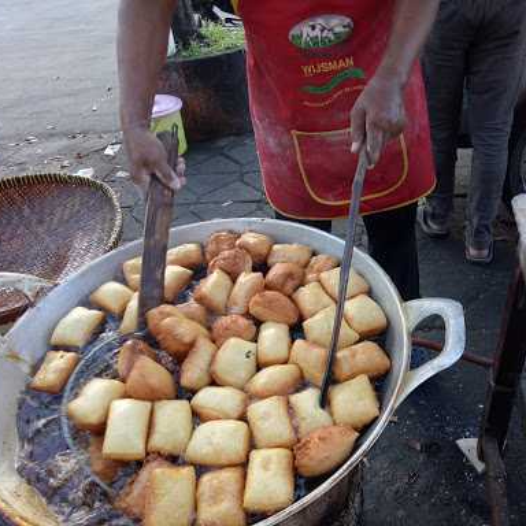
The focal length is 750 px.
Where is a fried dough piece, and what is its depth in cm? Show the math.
Pixel: (269, 481)
Endpoints: (262, 512), (277, 448)
Size in pixels = sqrt((277 - 262)^2 + (512 - 448)^2) = 66 px
Physical size: about 7.6 cm
Distance = focal length * physical size / size in pixels = 750 * 7.6 / 66 = 86.4 cm
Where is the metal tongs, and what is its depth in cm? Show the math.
Pixel: (344, 269)
Endpoints: (322, 406), (363, 143)
Size in pixels = sqrt((363 - 322)^2 + (406 - 143)^2) = 266 px
Physical size: about 32.5 cm
Distance = focal length * physical size / size in pixels = 750 * 32.5 / 266 = 91.6 cm
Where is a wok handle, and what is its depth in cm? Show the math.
Pixel: (449, 343)
Endpoints: (399, 404), (447, 300)
Size in pixels = sqrt((447 - 399)^2 + (404 - 300)^2) = 115 px
Physical size: about 14.3 cm
Distance = focal length * physical size / size in pixels = 750 * 14.3 / 115 = 93.3 cm
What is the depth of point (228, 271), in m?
1.11
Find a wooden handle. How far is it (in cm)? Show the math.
Pixel: (156, 234)
Endpoints: (143, 329), (170, 132)
Size in pixels = sqrt((170 - 143)^2 + (329 - 132)^2) = 199 px
Physical size: about 27.3 cm
Distance = focal length * physical size / size in pixels = 750 * 27.3 / 199 = 102.9 cm
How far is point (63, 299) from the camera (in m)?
1.08
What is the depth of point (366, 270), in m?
1.08
